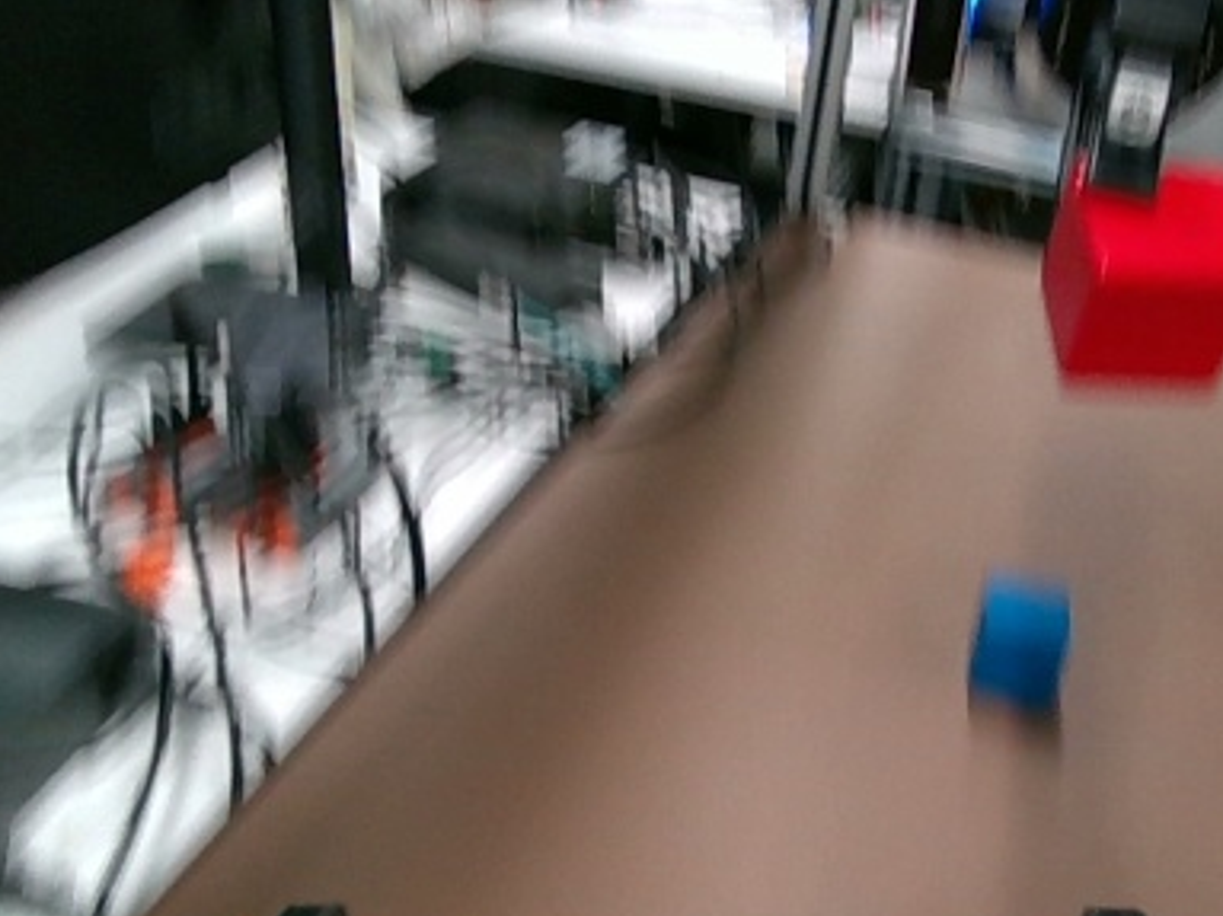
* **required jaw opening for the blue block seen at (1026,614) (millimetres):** 49
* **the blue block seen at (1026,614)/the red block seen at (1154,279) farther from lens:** blue block
